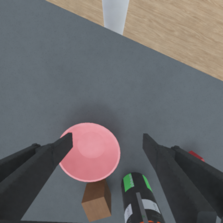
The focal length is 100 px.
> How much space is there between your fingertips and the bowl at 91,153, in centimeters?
6.9 centimeters
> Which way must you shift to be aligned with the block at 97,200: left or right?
left
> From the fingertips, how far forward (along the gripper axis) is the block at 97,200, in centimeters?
0.7 centimeters
